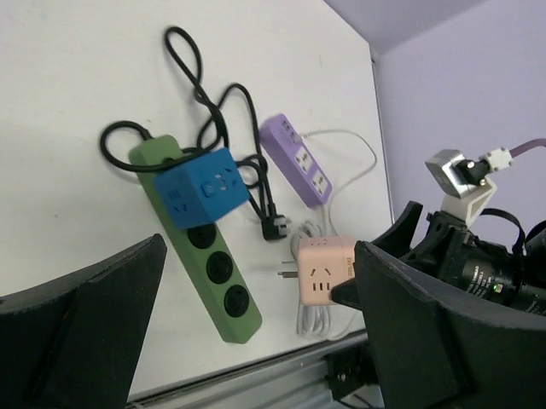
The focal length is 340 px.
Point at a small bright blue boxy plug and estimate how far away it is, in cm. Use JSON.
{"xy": [200, 191], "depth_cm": 30.0}
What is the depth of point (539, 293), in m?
0.29
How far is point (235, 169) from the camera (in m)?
0.34
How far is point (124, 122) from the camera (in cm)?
34.5
